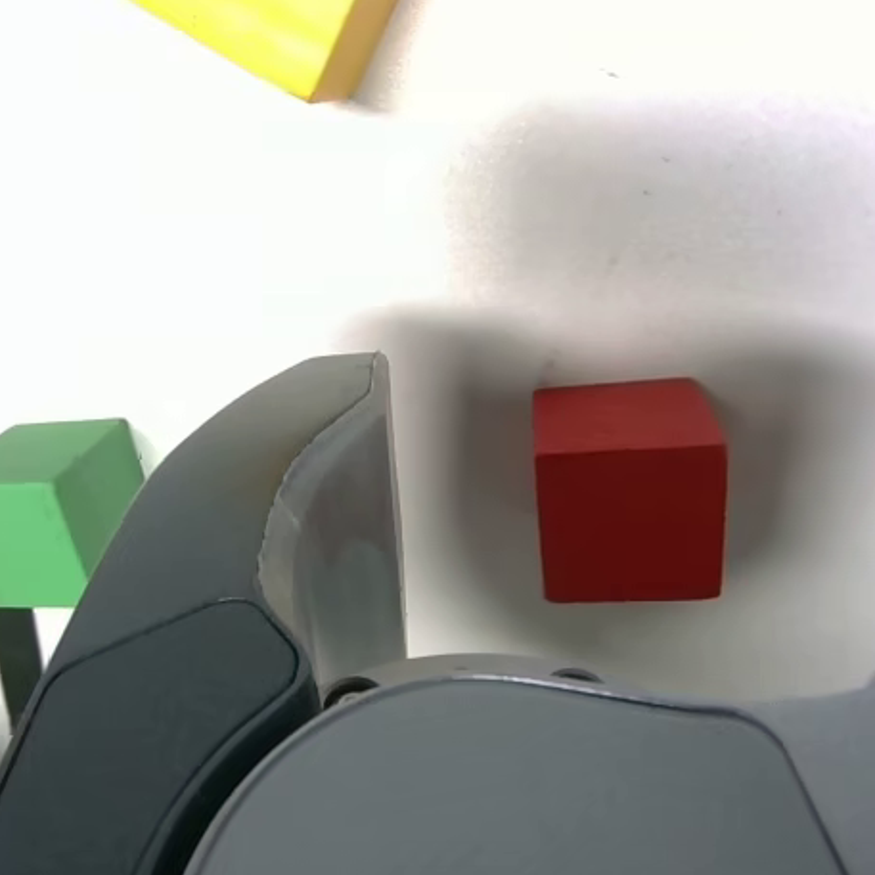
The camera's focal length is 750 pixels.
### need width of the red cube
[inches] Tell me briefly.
About 1.6 inches across.

